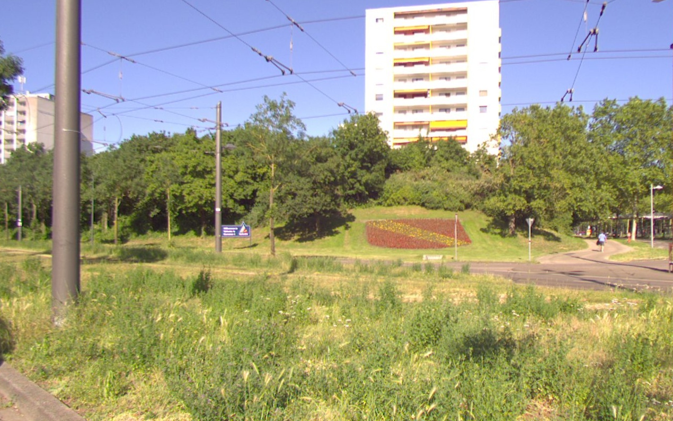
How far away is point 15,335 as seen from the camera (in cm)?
681

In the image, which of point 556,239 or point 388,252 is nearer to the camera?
point 388,252

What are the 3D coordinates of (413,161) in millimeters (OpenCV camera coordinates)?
(8761, -5423, 59733)

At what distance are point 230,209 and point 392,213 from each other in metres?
16.5

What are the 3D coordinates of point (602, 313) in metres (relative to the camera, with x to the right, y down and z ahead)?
(4.87, 1.84, 9.17)

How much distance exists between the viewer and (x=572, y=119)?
232 feet

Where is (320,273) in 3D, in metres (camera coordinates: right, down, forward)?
(-0.55, 2.21, 19.31)

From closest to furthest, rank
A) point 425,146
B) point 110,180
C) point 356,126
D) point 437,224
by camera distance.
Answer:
point 110,180
point 437,224
point 356,126
point 425,146

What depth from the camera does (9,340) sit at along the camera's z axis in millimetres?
6721

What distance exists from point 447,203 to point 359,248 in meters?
12.7

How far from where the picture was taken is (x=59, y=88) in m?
7.51

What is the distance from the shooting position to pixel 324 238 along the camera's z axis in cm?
4779

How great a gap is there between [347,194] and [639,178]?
3940 cm

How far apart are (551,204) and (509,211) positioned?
16.8 feet

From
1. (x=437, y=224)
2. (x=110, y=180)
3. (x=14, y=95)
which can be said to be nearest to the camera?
(x=14, y=95)

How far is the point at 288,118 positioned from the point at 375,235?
76.8 feet

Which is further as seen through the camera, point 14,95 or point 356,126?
point 356,126

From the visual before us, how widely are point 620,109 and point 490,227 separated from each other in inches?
1411

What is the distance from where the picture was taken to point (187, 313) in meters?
8.73

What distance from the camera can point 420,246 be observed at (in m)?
42.4

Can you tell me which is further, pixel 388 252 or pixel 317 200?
pixel 317 200

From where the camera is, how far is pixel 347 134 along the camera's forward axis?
5247 cm

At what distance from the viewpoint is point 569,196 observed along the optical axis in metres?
44.5
